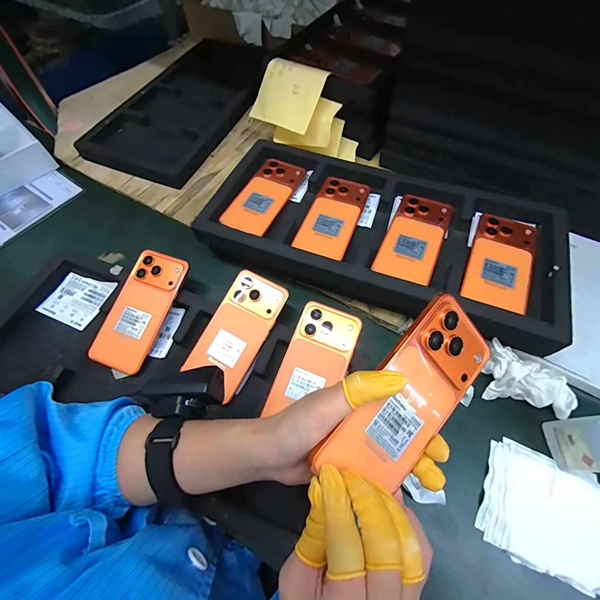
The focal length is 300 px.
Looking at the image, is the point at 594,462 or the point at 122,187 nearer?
the point at 594,462

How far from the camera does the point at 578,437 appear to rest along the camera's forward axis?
1.037ft

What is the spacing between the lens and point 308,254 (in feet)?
1.306

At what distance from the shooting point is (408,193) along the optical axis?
460 millimetres

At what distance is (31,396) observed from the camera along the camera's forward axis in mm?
247

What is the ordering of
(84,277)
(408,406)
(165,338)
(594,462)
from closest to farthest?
(408,406) < (594,462) < (165,338) < (84,277)

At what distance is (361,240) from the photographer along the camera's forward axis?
0.425 meters

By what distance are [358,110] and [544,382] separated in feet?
1.672

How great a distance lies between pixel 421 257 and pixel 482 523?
31.2 cm

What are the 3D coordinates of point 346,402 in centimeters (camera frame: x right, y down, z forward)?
(3.0, 6.7, 19.5)

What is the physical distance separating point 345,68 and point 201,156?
31.7 cm

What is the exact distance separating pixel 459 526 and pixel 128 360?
43.4cm

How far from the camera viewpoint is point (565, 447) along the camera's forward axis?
331mm

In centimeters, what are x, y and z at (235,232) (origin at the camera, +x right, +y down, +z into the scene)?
(-9.2, -9.6, 42.7)

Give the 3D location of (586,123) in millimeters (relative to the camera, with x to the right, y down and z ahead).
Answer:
(376, -231, 394)

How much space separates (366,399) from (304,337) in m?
0.182

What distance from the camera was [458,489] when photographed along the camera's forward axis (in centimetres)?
34.8

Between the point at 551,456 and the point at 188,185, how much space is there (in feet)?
2.223

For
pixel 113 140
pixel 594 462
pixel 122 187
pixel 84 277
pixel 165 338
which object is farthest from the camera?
pixel 113 140

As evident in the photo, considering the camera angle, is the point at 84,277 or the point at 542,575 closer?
the point at 542,575

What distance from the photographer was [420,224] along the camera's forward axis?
0.433 meters

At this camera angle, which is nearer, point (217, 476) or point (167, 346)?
point (217, 476)

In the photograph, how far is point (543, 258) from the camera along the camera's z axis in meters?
0.391
